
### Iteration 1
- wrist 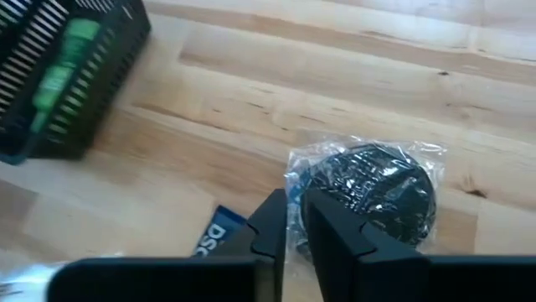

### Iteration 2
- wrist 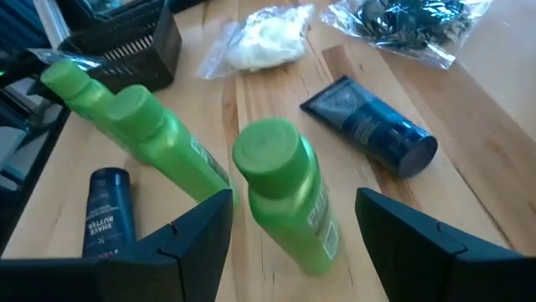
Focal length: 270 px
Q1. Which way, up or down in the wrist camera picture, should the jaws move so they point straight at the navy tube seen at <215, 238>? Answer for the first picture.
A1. down

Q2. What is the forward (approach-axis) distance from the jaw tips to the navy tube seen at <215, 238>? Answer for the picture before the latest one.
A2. 5.2 centimetres

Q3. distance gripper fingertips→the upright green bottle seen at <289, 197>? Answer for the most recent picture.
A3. 2.2 centimetres

